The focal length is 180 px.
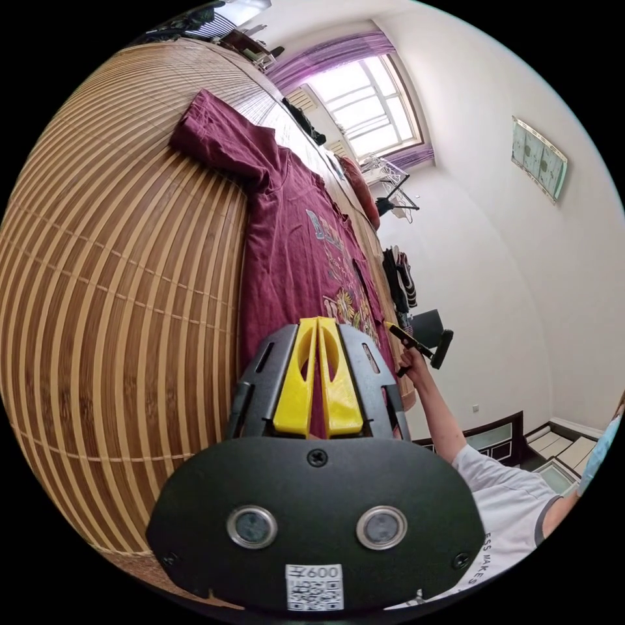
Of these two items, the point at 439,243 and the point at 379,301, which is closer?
the point at 379,301

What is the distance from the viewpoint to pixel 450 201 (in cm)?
331.4

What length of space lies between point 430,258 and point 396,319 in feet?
11.206

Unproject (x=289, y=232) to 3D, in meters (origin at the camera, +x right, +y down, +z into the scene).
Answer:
(-0.047, -0.150, 0.301)

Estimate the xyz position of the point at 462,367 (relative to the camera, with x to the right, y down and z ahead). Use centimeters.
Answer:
(299.3, 100.8, 295.6)

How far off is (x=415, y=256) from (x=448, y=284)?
101.2 cm

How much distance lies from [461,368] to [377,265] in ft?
11.099

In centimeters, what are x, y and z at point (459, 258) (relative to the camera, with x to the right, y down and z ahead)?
(319.0, -132.4, 319.6)

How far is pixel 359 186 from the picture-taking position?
1.669m

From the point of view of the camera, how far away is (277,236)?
26.8 cm

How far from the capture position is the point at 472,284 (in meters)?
3.003

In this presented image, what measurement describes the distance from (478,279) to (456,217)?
162.0cm

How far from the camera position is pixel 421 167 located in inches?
148.92

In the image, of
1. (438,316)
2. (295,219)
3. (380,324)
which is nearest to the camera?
(295,219)

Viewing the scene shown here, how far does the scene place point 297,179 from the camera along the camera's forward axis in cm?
42.9

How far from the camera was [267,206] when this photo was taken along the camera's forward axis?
0.264 meters

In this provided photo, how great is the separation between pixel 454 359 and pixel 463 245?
2.532 m

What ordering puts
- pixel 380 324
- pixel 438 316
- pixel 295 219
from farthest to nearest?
1. pixel 438 316
2. pixel 380 324
3. pixel 295 219

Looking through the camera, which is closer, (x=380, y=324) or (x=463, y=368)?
(x=380, y=324)

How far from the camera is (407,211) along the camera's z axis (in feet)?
11.738

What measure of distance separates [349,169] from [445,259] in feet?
10.134

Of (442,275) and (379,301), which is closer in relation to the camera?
(379,301)

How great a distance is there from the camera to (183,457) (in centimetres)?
9.6
